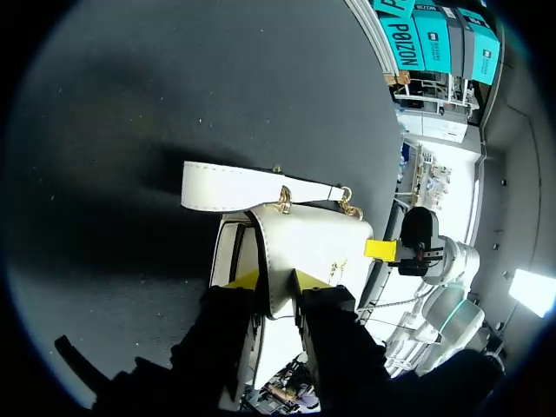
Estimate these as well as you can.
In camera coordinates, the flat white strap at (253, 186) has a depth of 4 in.
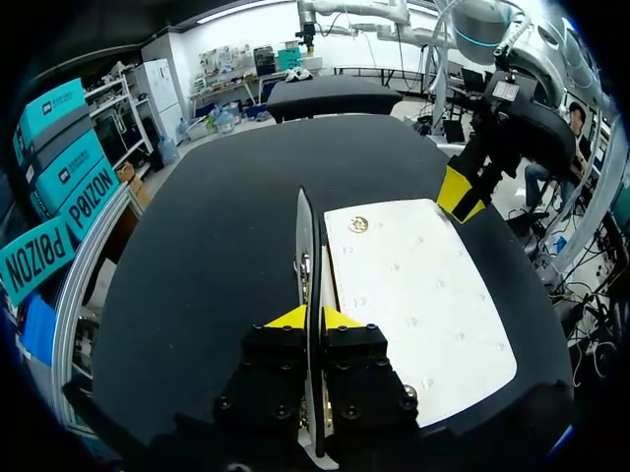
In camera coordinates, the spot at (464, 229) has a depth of 9 in.
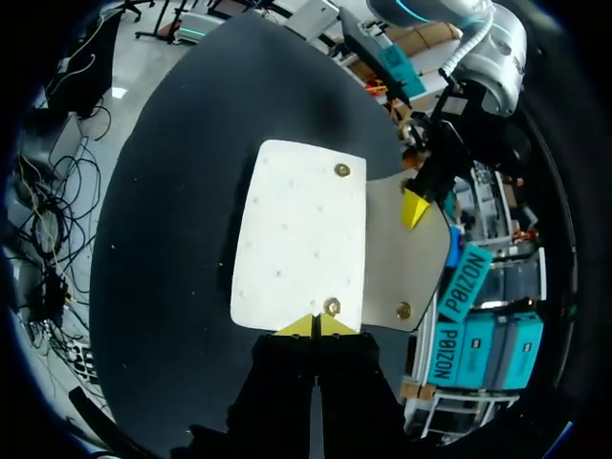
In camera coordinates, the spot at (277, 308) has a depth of 7 in.
